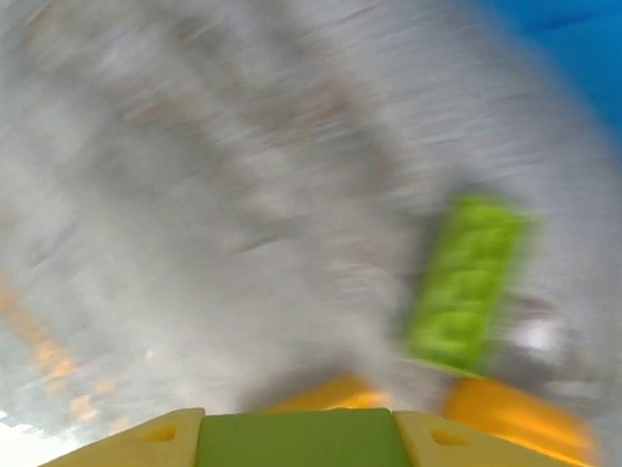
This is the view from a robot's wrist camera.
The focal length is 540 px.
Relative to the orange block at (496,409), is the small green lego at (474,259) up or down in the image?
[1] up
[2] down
[1] up
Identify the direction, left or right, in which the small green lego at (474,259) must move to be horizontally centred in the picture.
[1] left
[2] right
[1] left
